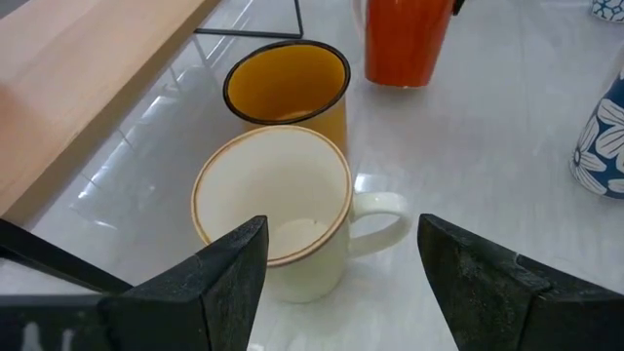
- Which way and how far, horizontally and vertically, to line the fingers up with the orange mug near (404, 32)? I need it in inches.
- 3.0 in right and 3.3 in up
- Which way and how far, horizontally and vertically, to line the fingers up with the amber mug near (287, 83)? I need it in inches.
- 1.6 in left and 1.4 in up
- How far do the fingertips need to slide left or right to match up with the cream mug near (276, 175)? I need it in inches.
- 1.3 in left
- Given the gripper's current pointing direction, how far ahead of the fingertips is the amber mug near (287, 83)? I need it in inches.
- Roughly 9.7 in
- Along the tool's pointing axis, how far past the tip is the cream mug near (276, 175)? I need it in inches.
- Roughly 3.3 in
- How far should I advance the hand so its fingertips are level with the orange mug near (404, 32)? I need it in inches.
- Roughly 9.3 in
